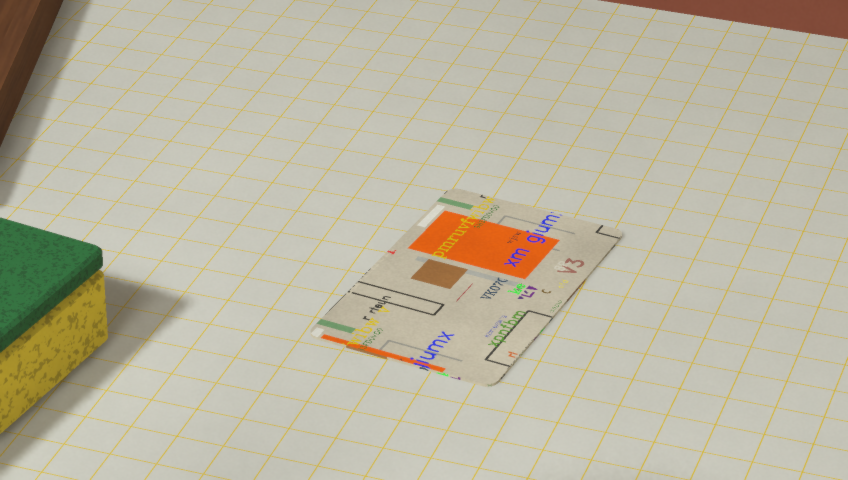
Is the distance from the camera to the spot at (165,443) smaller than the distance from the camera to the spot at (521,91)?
yes

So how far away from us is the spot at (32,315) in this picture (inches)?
about 26.9in

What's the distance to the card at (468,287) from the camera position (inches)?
about 29.3in

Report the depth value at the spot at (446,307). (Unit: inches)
about 29.0in

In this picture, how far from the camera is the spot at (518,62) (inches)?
about 33.8in

